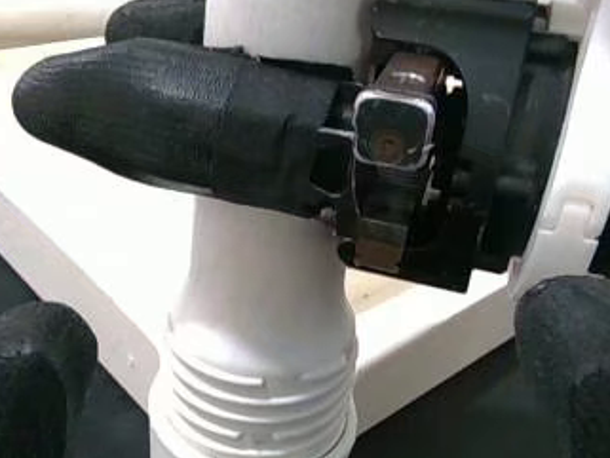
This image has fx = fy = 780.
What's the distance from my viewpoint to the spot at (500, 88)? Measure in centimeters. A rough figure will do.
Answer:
12 centimeters
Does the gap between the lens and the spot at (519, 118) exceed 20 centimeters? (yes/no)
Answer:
no
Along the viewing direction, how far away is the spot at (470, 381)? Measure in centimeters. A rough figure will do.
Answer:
26 centimeters
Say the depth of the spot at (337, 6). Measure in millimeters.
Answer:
131 millimeters
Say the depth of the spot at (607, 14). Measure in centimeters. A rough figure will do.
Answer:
11 centimeters
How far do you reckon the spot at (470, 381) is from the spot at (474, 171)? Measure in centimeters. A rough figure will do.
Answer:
15 centimeters
